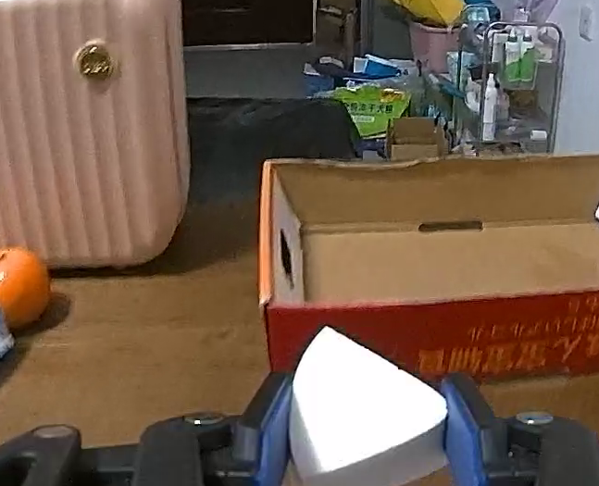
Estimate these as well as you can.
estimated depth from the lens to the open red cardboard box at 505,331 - 40.8cm
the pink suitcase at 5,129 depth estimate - 49.9cm
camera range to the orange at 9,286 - 48.0cm
